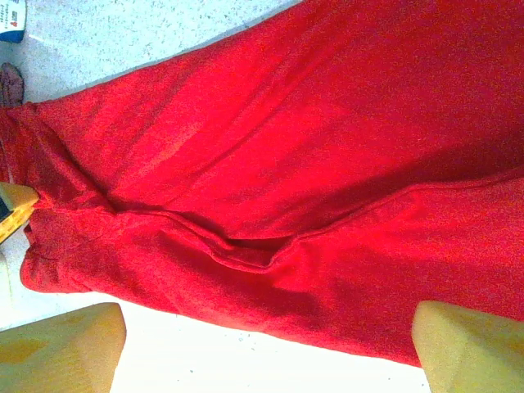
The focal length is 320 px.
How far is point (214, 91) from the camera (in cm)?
22.0
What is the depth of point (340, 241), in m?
0.179
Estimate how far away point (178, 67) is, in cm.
24.5
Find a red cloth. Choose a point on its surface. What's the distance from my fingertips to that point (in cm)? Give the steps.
Where the fingertips would meet: pixel (268, 318), depth ≈ 9.3 cm
Red cloth: pixel (309, 175), depth ≈ 19.0 cm
Ahead = object depth - fingertip depth = 19.0 - 9.3 = 9.7 cm
Right of the fingertips ≈ 2.6 cm
Down from the fingertips ≈ -4.9 cm
Distance = √(ahead² + right² + down²) = √(9.7² + 2.6² + (-4.9)²) = 11.2 cm
